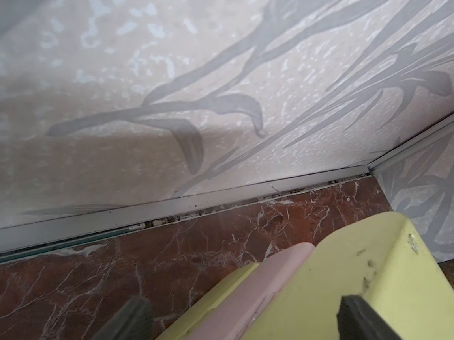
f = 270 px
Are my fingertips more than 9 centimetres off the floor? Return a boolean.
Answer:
True.
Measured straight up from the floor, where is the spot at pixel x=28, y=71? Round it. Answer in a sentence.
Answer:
The spot at pixel x=28, y=71 is 17 centimetres above the floor.
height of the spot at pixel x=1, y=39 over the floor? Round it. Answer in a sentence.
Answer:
Relative to the floor, the height of the spot at pixel x=1, y=39 is 19 centimetres.
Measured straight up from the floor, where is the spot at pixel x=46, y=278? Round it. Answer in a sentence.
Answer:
The spot at pixel x=46, y=278 is 0 centimetres above the floor.
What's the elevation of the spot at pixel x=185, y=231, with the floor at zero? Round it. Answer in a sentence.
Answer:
Relative to the floor, the height of the spot at pixel x=185, y=231 is 0 centimetres.
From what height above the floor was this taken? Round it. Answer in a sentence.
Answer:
The lens's height over the floor is 31 centimetres.
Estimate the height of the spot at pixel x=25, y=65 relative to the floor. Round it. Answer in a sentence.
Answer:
The spot at pixel x=25, y=65 is 18 centimetres above the floor.
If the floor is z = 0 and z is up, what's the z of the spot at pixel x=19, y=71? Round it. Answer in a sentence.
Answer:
The spot at pixel x=19, y=71 is 17 centimetres above the floor.
